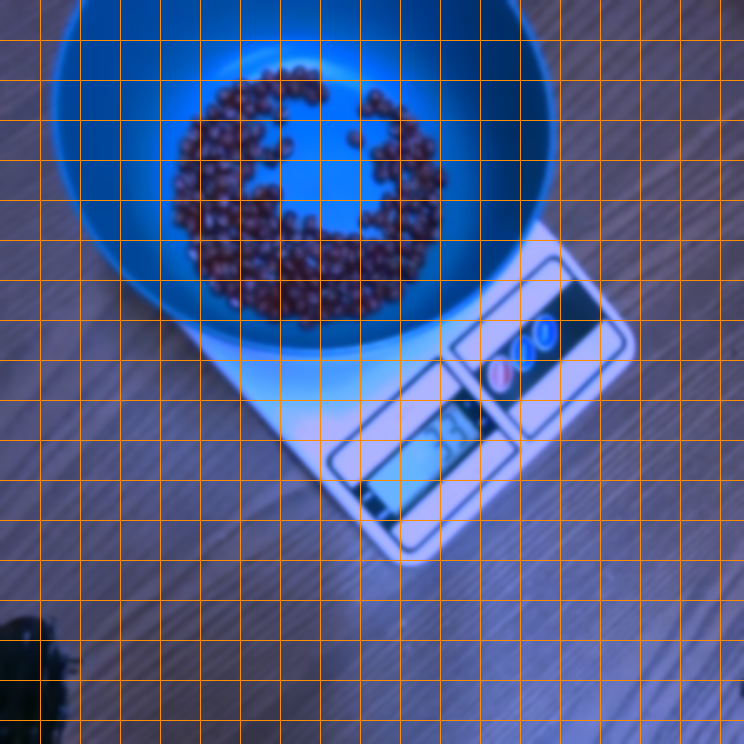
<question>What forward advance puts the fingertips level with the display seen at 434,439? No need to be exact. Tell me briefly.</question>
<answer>Close to 21 centimeters.</answer>
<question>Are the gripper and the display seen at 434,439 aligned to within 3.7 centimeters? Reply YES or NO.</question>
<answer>NO</answer>
